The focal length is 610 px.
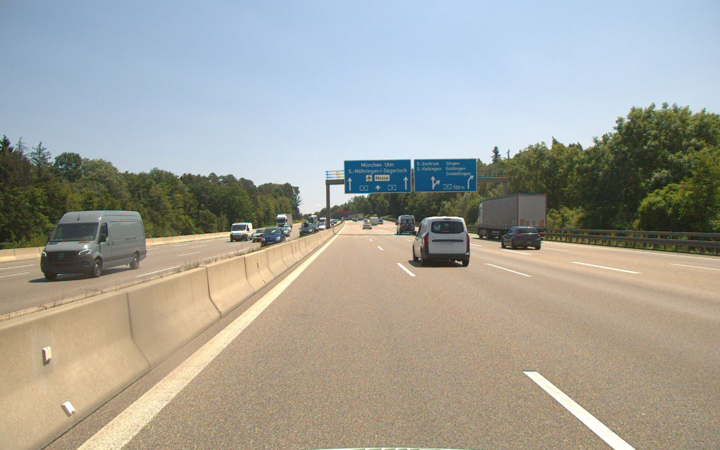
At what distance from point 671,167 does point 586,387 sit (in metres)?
55.6

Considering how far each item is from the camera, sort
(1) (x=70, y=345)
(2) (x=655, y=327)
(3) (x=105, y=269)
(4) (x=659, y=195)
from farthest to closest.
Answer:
1. (4) (x=659, y=195)
2. (3) (x=105, y=269)
3. (2) (x=655, y=327)
4. (1) (x=70, y=345)

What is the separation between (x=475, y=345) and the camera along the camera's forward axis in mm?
7836

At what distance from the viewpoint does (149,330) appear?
22.4 ft

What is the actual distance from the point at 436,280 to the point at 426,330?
774cm

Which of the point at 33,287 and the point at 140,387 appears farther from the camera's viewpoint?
the point at 33,287

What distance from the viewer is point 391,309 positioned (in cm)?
1097

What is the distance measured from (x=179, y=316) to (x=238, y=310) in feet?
8.84

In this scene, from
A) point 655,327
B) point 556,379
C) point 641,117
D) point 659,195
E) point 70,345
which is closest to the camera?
point 70,345

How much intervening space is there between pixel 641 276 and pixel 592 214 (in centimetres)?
4344

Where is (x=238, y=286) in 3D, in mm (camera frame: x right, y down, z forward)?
(-2406, 1155, 12063)

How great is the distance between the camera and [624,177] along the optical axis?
56.0 metres

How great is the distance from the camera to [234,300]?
10.9m

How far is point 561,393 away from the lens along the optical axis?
5504mm

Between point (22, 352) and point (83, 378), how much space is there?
87cm

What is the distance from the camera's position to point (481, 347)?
299 inches

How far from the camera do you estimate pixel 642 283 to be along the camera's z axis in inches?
614

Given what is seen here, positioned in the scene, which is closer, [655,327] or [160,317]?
[160,317]

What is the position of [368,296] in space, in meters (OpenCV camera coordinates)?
(0.18, 1.43, 12.77)

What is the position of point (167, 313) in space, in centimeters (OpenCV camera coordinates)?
(-236, 104, 752)

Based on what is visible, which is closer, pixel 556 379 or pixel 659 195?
pixel 556 379

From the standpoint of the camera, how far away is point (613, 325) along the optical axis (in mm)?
9257

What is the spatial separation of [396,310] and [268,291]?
3.94m
